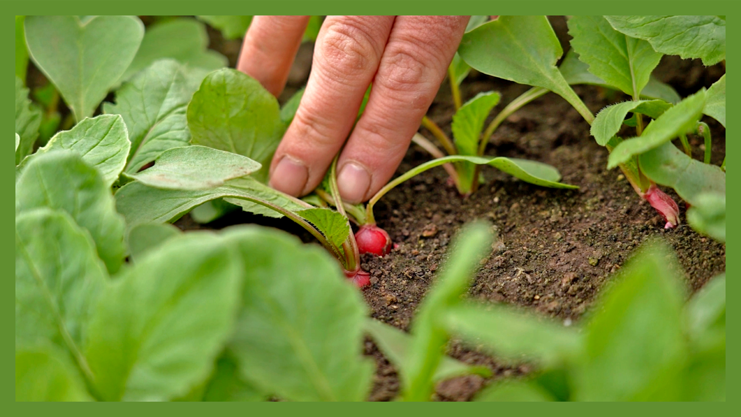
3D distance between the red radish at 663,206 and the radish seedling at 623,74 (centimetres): 5.0
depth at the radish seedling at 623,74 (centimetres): 30.7
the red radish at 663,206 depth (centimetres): 29.3
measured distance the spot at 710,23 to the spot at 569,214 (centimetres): 8.2
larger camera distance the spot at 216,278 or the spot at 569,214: spot at 569,214
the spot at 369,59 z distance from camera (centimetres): 32.2
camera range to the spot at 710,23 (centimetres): 28.8
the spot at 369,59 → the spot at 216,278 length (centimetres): 14.9
